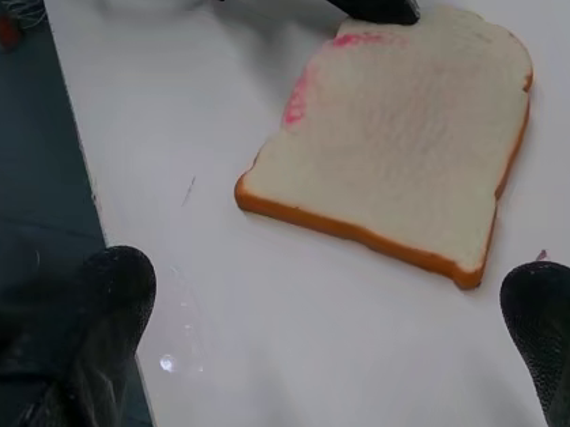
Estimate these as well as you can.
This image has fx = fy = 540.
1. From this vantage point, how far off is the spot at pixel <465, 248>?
about 21.3 centimetres
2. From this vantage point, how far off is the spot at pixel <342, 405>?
about 19.0 centimetres
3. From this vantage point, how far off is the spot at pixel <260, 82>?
about 27.8 centimetres
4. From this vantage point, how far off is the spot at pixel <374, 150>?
about 24.3 centimetres
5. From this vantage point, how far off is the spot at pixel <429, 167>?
about 23.5 centimetres
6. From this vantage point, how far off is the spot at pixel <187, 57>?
about 29.4 centimetres
